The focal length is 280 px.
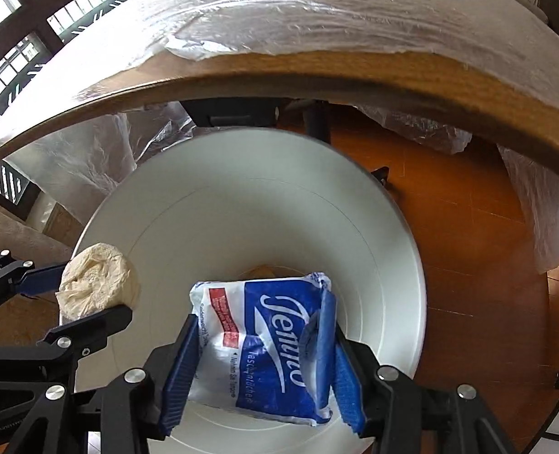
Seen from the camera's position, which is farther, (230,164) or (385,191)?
(230,164)

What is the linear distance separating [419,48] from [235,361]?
15.4 cm

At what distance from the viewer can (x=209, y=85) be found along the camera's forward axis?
11.0cm

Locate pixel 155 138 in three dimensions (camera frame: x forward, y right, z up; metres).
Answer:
(0.660, -0.318, 0.240)

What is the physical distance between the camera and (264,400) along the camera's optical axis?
9.2cm

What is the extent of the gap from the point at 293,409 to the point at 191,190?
0.229 metres

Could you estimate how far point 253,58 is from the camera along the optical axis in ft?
0.345

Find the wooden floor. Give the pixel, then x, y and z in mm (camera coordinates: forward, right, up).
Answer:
(470,230), at (899, 738, 6)

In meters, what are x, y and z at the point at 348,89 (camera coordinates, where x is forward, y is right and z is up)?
(0.095, 0.026, 0.052)

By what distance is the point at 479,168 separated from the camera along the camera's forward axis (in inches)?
39.86

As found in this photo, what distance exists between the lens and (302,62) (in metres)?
0.097

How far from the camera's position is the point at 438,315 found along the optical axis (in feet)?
2.592

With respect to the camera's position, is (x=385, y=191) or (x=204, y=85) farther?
(x=385, y=191)

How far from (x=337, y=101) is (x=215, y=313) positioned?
98mm

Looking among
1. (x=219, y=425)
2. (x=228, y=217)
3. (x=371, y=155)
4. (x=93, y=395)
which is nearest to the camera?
(x=93, y=395)

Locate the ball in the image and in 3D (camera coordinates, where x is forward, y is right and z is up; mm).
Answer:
(99,281), at (136, -104, -29)

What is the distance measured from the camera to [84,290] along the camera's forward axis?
13.2 centimetres

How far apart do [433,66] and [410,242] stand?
10.2 cm

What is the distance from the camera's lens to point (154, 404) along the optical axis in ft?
0.197
